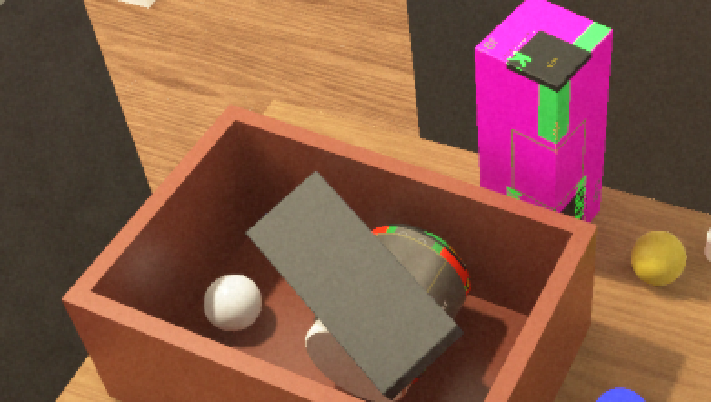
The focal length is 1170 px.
- Estimate how far the ball seen at (659, 257) lies from the box seen at (355, 286) in the physical scene.
- 24.4 centimeters
- What distance separates the surface at (215, 284) from the camera?
- 89.3 centimeters
- The surface at (304, 362) to the surface at (531, 206), how far?
- 21.3 centimeters
- How far is the surface at (531, 222) away from the surface at (186, 348)?
- 24.4 centimeters
- I'm checking: the ball seen at (659, 257) further than 41 centimeters from the camera?
- yes
- dist the surface at (326, 359) to the surface at (215, 284)?
- 11.2 centimeters
